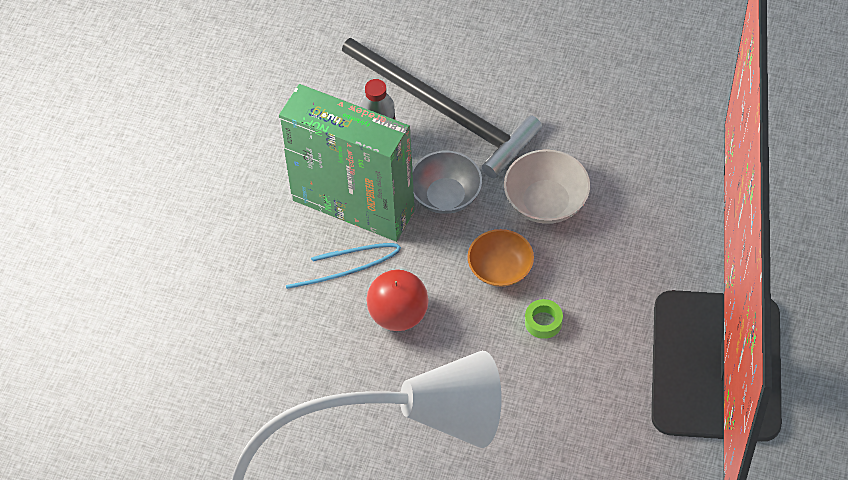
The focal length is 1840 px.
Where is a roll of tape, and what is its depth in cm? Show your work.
Position in the image: (545, 308)
Edges: (544, 299), (544, 338)
Size in the image = 338 - 299 = 39 px
Real size ≈ 5.6 cm
Depth = focal length * real size / size in the image = 1840 * 5.6 / 39 = 264.2 cm
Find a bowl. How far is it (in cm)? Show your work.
Position in the image: (446, 181)
Edges: (413, 182), (481, 182)
Size in the image = 481 - 413 = 68 px
Real size ≈ 9.7 cm
Depth = focal length * real size / size in the image = 1840 * 9.7 / 68 = 262.5 cm
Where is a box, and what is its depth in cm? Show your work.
Position in the image: (348, 161)
Edges: (282, 135), (412, 187)
Size in the image = sqrt((412 - 282)^2 + (187 - 135)^2) = 140 px
Real size ≈ 19.5 cm
Depth = focal length * real size / size in the image = 1840 * 19.5 / 140 = 256.3 cm
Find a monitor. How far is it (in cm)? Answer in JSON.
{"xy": [746, 293], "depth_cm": 210.3}
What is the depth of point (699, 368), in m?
2.46
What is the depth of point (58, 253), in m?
2.60
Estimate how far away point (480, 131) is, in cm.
266.8
